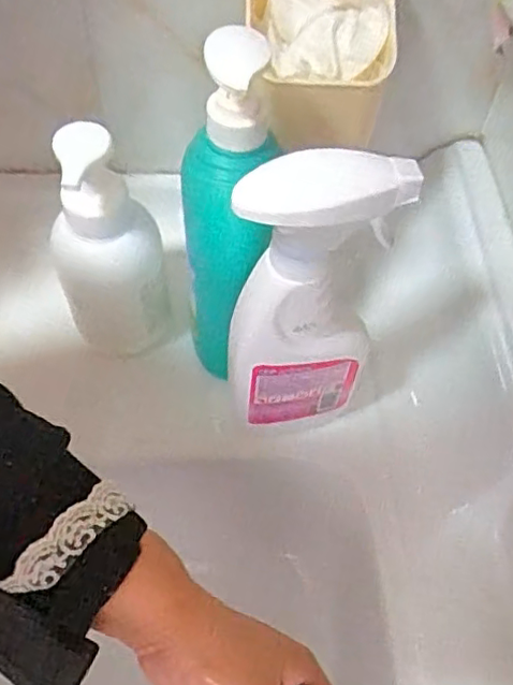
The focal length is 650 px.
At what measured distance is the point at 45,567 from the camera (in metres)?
0.321

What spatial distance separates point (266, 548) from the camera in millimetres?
516

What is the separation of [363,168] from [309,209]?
0.126 feet

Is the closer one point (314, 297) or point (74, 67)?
point (314, 297)

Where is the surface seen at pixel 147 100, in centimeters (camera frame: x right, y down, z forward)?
(-9.3, -20.7, 56.1)

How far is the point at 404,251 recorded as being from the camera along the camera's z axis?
23.72 inches

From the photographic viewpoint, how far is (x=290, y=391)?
1.532 ft

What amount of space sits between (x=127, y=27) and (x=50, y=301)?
0.233 metres

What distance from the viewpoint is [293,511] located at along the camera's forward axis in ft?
1.701

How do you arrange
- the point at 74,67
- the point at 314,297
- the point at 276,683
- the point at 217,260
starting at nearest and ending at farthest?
the point at 276,683 < the point at 314,297 < the point at 217,260 < the point at 74,67

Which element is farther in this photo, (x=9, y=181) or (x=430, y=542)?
(x=9, y=181)

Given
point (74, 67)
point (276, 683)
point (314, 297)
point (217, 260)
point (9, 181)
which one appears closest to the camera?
point (276, 683)

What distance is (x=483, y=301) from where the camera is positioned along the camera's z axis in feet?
1.691

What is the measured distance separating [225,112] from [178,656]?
29.5 centimetres

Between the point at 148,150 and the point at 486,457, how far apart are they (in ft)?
1.288

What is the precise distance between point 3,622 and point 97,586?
0.047 m

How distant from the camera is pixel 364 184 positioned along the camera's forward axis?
310mm

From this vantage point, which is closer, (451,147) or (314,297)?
(314,297)

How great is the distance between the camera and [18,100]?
0.544 m

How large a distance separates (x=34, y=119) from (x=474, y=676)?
55.2 cm

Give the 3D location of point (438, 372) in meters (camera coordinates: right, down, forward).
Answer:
(0.149, 0.024, 0.524)

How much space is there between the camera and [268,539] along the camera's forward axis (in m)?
0.517

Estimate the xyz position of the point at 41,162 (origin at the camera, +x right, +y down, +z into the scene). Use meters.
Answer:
(-0.192, -0.160, 0.585)
